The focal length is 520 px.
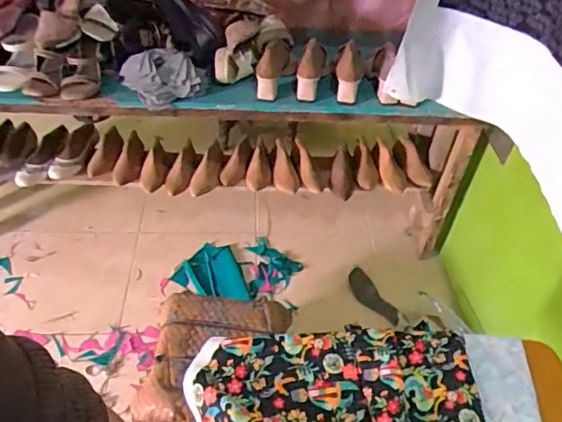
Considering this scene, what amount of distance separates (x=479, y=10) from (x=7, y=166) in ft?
4.313

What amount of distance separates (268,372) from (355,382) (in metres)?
0.113

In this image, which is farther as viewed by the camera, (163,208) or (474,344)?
(163,208)

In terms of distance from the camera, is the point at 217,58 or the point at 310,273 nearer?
the point at 217,58

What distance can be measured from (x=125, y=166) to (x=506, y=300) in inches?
51.46

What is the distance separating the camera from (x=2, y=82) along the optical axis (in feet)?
4.122

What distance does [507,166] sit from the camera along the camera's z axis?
142.4 centimetres

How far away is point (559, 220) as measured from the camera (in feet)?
3.492

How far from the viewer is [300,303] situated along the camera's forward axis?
159.3cm

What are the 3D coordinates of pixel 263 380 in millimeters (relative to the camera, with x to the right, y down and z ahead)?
(-23, 215, 661)

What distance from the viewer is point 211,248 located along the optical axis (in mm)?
1699

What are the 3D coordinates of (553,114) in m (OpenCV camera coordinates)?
(0.641, -0.227, 1.231)

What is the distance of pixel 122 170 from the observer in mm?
1623

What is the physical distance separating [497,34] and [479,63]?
0.246 feet

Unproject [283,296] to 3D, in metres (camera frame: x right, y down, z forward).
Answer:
(0.006, 0.262, 1.605)

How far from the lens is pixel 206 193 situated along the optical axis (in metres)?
1.603

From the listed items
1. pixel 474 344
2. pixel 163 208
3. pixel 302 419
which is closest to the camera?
pixel 302 419

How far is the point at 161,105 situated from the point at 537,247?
1179 millimetres

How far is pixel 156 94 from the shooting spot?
1.230 m

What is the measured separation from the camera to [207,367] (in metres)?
0.667

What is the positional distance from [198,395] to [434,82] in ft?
3.209

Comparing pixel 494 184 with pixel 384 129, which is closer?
pixel 494 184

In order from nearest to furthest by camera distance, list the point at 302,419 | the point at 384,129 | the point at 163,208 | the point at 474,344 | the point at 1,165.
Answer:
the point at 302,419 → the point at 474,344 → the point at 1,165 → the point at 163,208 → the point at 384,129
